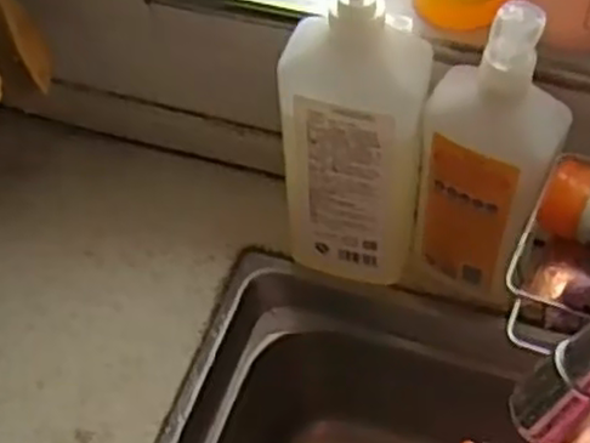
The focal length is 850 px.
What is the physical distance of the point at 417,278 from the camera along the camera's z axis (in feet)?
2.257

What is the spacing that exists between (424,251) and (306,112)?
172 millimetres

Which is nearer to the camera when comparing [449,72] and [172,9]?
[449,72]

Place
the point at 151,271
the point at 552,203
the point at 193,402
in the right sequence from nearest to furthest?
the point at 552,203 < the point at 193,402 < the point at 151,271

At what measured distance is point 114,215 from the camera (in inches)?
29.56

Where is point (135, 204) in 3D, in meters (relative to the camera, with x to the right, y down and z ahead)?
(-0.141, -0.015, 0.755)

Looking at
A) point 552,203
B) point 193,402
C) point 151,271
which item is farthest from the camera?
point 151,271

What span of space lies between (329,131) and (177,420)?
0.813 feet

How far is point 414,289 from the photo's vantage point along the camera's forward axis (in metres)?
0.693

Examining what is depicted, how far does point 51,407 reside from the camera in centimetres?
64.8

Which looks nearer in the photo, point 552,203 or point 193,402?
point 552,203

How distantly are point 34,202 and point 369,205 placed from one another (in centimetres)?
32.8

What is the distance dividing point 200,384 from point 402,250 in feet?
0.629

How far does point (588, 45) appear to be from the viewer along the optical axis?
1.841ft

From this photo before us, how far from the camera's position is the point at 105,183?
765 millimetres

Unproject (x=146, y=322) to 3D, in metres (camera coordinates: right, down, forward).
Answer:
(-0.119, 0.081, 0.684)

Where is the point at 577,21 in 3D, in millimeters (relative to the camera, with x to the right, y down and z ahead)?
(178, -126, 536)

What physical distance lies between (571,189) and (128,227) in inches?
15.34

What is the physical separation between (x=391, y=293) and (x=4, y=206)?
355 millimetres

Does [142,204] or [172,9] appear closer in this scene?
[172,9]

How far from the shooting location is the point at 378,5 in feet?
1.703

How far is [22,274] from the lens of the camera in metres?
0.733

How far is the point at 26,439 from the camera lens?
2.078 feet
